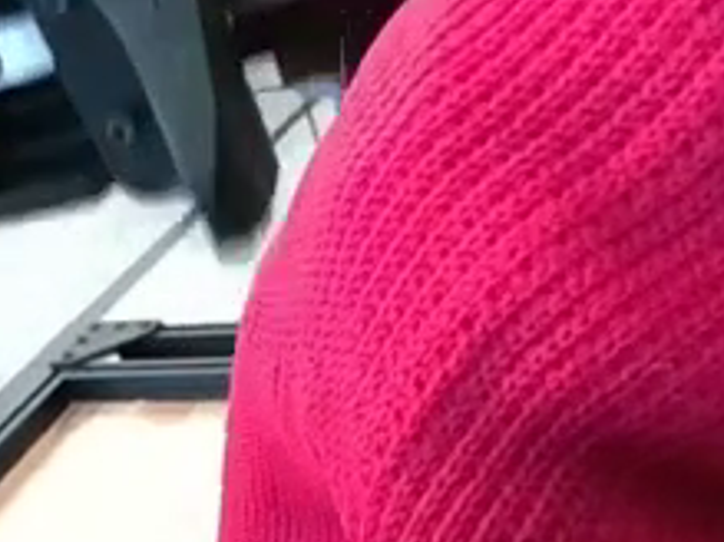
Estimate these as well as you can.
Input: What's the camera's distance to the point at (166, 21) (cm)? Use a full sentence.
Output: The depth of the point at (166, 21) is 15.7 cm.
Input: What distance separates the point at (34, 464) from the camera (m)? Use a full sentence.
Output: The point at (34, 464) appears at a camera distance of 0.667 m.
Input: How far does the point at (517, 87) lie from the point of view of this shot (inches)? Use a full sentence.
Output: The point at (517, 87) has a depth from the camera of 2.8 in.
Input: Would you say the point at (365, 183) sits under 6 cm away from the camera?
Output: No.
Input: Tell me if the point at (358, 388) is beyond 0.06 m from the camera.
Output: Yes.
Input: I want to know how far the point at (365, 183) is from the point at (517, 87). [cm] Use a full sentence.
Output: The distance separating the point at (365, 183) and the point at (517, 87) is roughly 1.3 cm.
